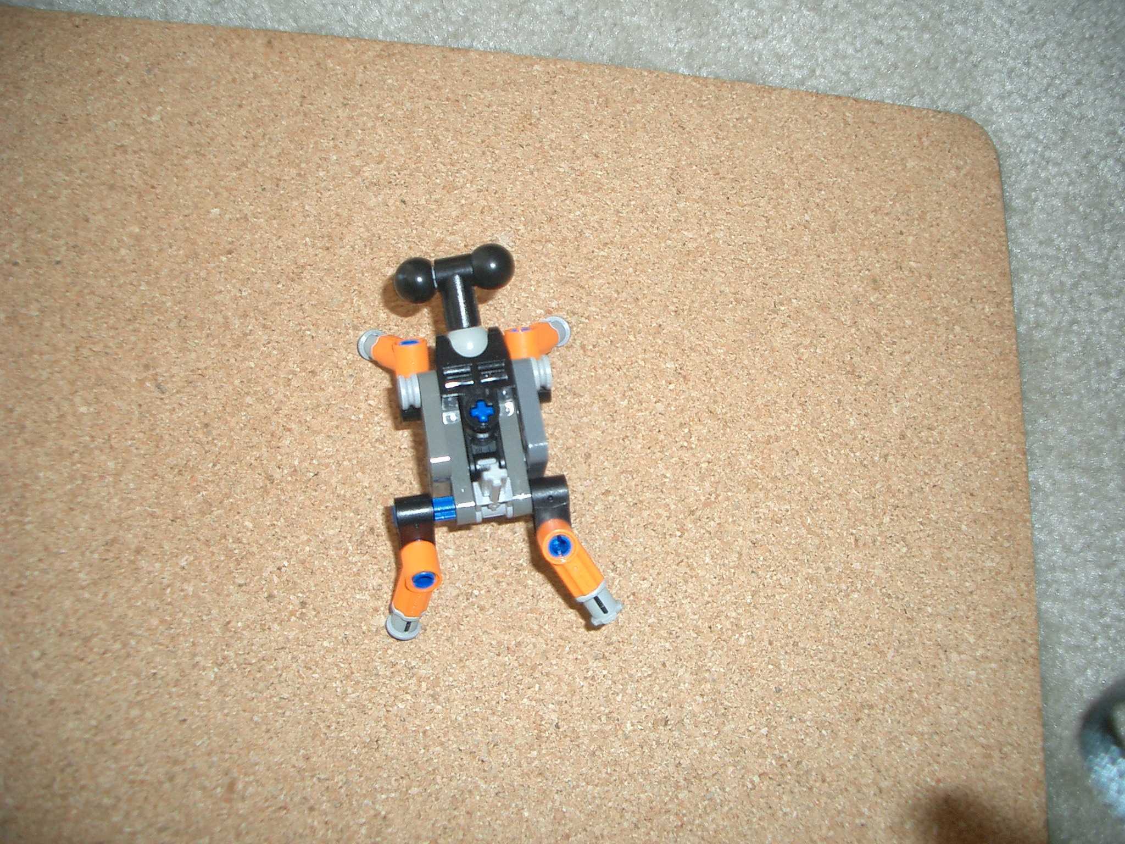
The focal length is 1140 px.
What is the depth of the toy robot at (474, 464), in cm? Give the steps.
Edges: (405, 261), (610, 620)
Actual size ≈ 8.9 cm
Size in pixels = √((610 - 405)² + (620 - 261)²) = 413 px
Depth = focal length · actual size / size in pixels = 1140 · 8.9 / 413 = 24.6 cm
